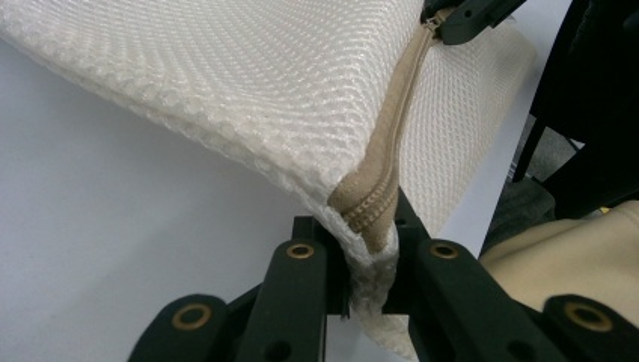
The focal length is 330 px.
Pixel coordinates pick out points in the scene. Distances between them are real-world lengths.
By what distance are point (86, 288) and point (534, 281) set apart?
0.232m

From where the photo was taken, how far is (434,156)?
0.152 metres

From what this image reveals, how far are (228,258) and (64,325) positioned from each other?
4.5 centimetres

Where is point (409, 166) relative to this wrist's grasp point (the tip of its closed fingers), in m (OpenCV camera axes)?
(0.029, -0.014, 0.026)

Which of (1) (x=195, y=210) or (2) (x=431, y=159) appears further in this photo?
(2) (x=431, y=159)

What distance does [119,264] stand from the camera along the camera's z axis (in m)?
0.095

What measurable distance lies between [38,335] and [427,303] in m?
0.095

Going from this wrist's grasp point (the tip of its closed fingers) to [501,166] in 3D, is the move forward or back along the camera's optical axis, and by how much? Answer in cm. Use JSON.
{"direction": "forward", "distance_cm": 6.5}

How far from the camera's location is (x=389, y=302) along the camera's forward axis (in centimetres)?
7.9

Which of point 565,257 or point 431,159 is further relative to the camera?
point 565,257

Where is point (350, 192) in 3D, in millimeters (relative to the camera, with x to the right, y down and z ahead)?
(7, 2, 73)

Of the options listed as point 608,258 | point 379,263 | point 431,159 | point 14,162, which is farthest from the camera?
point 608,258

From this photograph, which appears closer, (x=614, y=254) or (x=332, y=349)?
(x=332, y=349)

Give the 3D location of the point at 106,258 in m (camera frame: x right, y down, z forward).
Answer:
(-0.062, 0.023, 0.095)

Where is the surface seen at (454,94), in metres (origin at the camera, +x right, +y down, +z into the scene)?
(0.076, -0.049, 0.183)

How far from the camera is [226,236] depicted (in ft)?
0.361

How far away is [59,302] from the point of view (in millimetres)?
86

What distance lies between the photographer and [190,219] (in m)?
0.108

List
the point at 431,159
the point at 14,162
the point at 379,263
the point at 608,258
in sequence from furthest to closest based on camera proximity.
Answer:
the point at 608,258
the point at 431,159
the point at 14,162
the point at 379,263

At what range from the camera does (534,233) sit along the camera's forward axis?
0.248 meters

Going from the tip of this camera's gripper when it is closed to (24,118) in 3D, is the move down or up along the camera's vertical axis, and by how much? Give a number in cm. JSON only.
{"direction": "up", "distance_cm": 2.8}

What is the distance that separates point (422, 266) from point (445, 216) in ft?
0.256

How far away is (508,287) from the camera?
0.664 feet

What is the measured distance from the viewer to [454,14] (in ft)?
0.494

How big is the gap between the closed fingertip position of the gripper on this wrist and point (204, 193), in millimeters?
50
